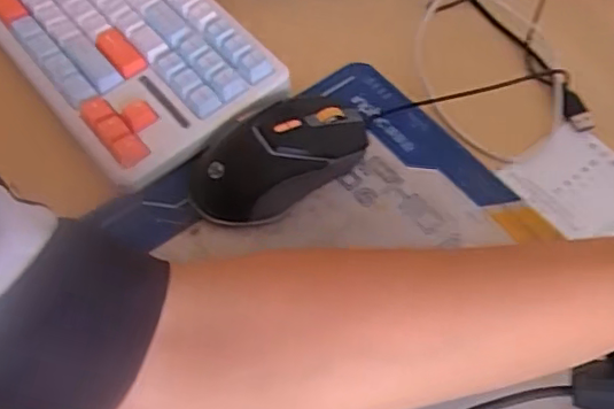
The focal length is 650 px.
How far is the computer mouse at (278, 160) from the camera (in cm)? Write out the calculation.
Edge pixels: (196, 212), (356, 110)
Real span ≈ 11.9 cm
Span in pixels = √((356 − 196)² + (212 − 110)²) = 190 px
Distance from the camera = focal length × real span / span in pixels = 650 × 11.9 / 190 = 40.7 cm
